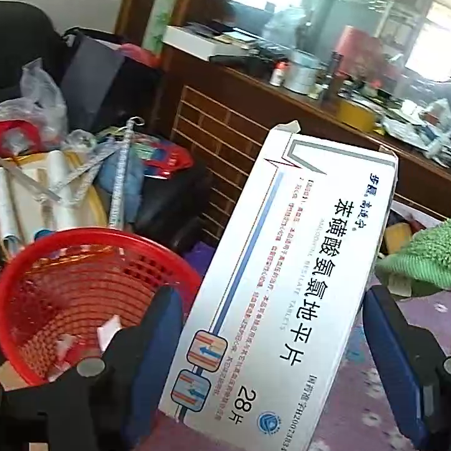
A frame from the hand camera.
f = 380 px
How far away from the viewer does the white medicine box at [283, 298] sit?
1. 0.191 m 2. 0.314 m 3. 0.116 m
3
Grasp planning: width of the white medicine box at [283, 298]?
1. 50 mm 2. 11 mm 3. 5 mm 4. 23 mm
1
